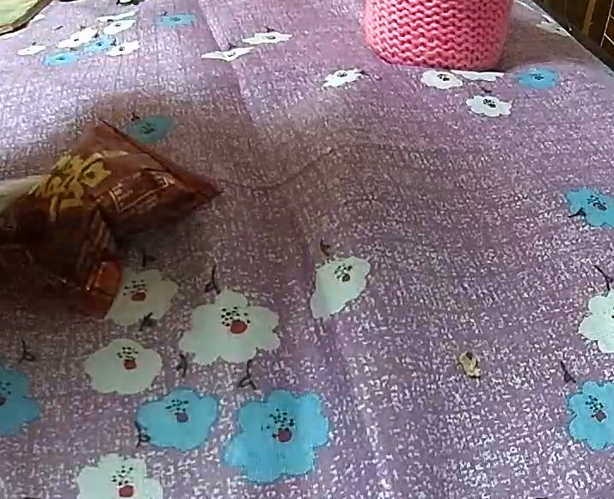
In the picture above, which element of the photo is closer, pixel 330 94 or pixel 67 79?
pixel 330 94

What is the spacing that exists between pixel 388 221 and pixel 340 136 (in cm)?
5.2

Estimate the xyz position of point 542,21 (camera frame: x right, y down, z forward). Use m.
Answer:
(0.164, -0.169, 0.327)

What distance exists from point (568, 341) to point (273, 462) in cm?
8.8

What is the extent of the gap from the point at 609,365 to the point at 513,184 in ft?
0.258

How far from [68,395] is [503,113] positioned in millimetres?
203

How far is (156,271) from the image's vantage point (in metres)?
0.155

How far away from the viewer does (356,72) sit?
0.798ft

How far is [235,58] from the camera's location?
0.266 m

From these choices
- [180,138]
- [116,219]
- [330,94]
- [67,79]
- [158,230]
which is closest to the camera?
[116,219]

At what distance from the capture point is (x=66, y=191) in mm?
142

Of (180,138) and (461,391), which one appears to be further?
(180,138)

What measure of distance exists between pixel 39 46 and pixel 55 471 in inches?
12.30

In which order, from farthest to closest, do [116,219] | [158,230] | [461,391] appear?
[158,230] → [116,219] → [461,391]

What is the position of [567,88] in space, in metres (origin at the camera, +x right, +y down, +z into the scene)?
(0.132, -0.088, 0.241)

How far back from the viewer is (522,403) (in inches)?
4.76

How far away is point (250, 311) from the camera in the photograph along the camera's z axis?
14.2 centimetres

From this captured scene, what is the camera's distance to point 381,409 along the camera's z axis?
0.394 feet

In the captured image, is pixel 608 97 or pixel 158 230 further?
pixel 608 97

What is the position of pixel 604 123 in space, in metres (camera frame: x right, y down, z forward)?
(0.139, -0.066, 0.219)

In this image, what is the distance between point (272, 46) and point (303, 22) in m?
0.044

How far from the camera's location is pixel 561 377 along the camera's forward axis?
126 mm

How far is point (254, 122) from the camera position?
21.5 cm
